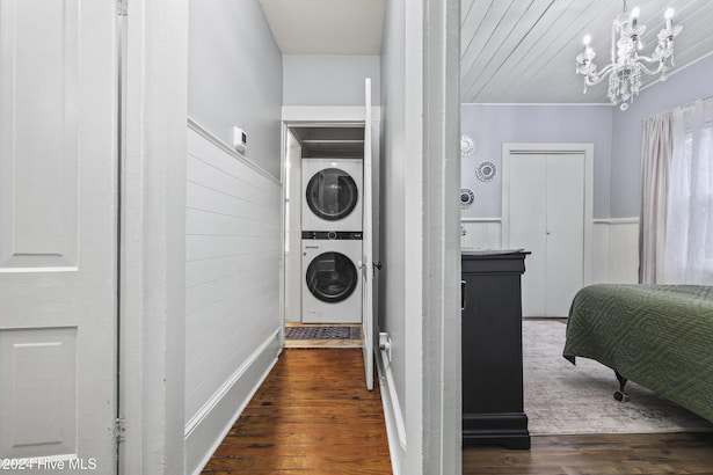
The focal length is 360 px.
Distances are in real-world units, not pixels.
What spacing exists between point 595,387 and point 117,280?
275 cm

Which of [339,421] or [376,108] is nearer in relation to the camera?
[339,421]

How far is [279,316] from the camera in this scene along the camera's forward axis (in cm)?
309

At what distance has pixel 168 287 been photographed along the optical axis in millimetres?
1267

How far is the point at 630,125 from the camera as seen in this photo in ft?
13.5

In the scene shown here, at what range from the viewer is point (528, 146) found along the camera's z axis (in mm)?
4447

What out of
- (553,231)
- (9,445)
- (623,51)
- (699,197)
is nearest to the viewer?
(9,445)

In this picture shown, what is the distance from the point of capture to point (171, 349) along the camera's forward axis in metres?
1.28

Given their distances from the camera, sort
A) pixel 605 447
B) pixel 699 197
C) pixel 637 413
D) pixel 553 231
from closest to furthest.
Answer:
pixel 605 447 < pixel 637 413 < pixel 699 197 < pixel 553 231

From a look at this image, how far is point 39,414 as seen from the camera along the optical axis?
3.92ft

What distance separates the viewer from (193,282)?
1475mm

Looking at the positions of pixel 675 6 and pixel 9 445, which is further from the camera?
pixel 675 6

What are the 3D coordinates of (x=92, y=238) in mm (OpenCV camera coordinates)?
(-888, 2, 1224)

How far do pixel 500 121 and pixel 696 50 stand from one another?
5.91ft

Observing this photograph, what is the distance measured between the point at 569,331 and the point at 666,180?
233cm

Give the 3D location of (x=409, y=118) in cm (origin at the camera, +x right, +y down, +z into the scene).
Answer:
(17, -39, 117)

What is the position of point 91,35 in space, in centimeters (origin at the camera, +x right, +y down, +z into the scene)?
(-89, -68, 123)

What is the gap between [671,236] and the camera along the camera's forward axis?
342 centimetres

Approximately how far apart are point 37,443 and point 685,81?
17.1 ft

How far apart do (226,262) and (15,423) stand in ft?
3.05

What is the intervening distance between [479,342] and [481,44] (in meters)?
2.63

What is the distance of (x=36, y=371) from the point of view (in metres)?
1.19

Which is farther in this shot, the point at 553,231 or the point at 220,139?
the point at 553,231
